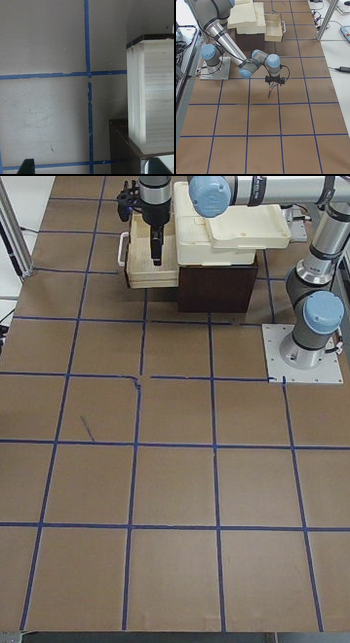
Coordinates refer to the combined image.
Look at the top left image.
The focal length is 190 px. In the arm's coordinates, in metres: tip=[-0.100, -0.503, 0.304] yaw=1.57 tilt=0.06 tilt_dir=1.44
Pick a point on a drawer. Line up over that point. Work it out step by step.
Drawer: pixel (167, 96)
Where the gripper would land: (74, 104)
Offset right in the picture ~ 0.173 m
Offset up in the picture ~ 0.031 m
Picture right, in the arm's axes = (cos(yaw), sin(yaw)) = (cos(1.57), sin(1.57)) = (0.001, 1.000)
Picture up, in the arm's axes = (-sin(yaw), cos(yaw)) = (-1.000, 0.001)
Move = offset right * picture right + offset up * picture up = 0.173 * (0.001, 1.000) + 0.031 * (-1.000, 0.001) = (-0.031, 0.173) m
Goal = tip + move = (-0.100, -0.503) + (-0.031, 0.173) = (-0.131, -0.330) m
Length of the move = sqrt((-0.031)**2 + 0.173**2) = 0.176 m
Already lined up (within 0.02 m)? 0.176 >= 0.02, so no
